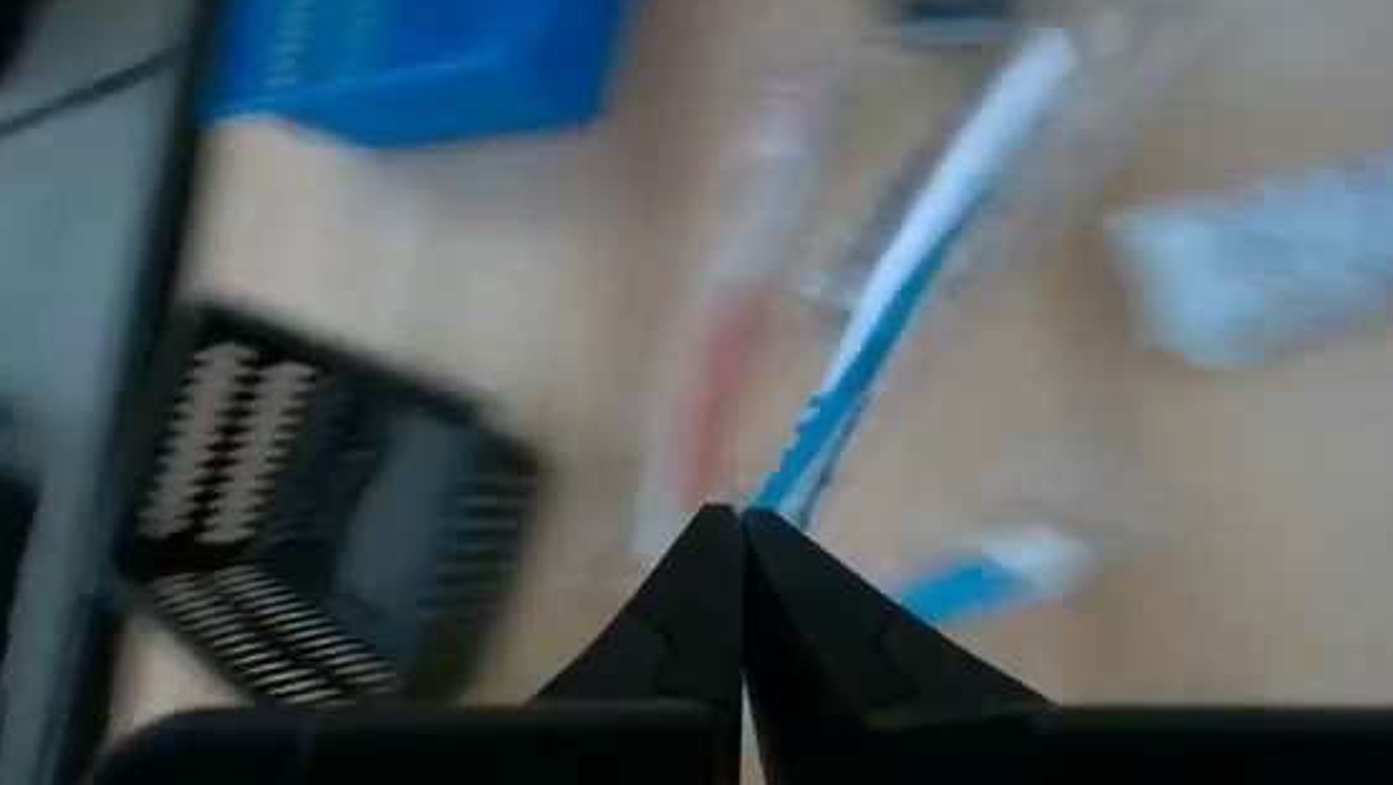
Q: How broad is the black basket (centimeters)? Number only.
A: 10.5
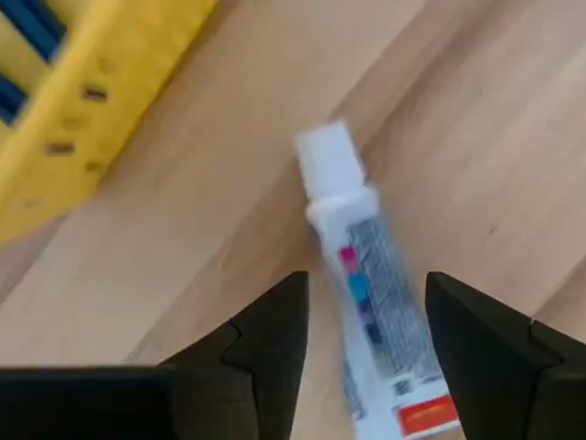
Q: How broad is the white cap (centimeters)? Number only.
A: 1.6
